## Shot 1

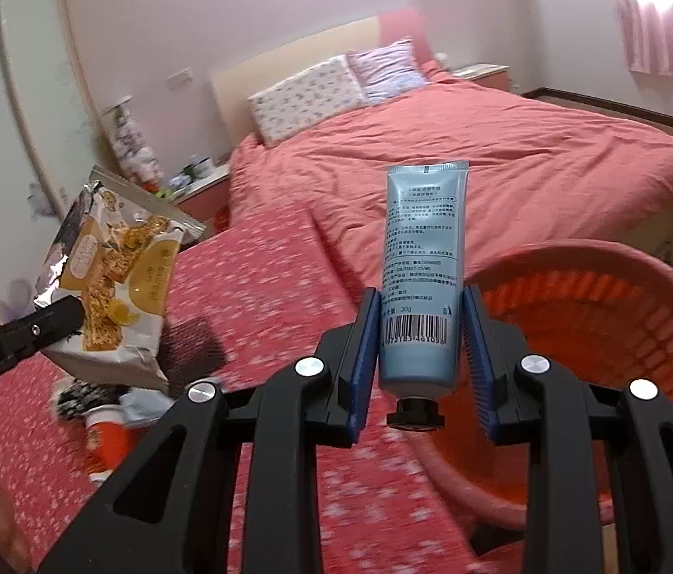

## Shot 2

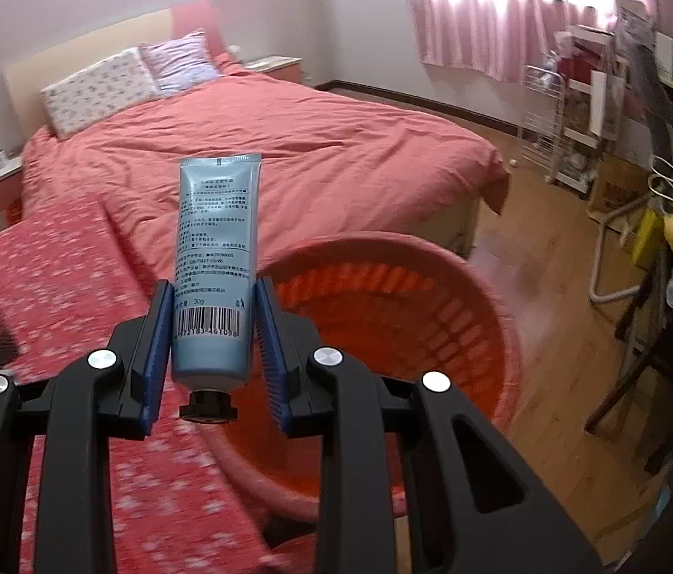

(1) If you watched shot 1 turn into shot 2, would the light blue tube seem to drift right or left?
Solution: left
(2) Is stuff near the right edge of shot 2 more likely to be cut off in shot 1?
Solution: yes
